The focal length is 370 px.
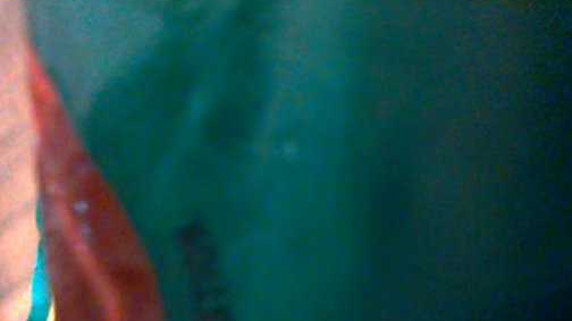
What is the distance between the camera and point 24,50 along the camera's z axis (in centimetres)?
14.5

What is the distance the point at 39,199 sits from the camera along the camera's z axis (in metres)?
0.162

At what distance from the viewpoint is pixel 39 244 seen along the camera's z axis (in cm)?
16.8

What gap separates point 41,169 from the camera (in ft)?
0.522

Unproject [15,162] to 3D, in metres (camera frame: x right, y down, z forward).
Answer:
(-0.113, 0.001, 0.159)

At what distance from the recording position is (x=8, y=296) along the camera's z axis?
18.0cm

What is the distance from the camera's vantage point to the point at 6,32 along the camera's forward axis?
0.475 ft

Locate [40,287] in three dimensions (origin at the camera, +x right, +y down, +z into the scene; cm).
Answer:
(-11.4, 5.9, 17.5)

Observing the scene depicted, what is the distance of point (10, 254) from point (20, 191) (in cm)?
3.4

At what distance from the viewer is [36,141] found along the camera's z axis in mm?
156

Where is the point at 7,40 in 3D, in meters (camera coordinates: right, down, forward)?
(-0.106, -0.046, 0.145)

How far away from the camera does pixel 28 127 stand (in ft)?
0.505

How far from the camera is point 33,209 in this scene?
0.164m
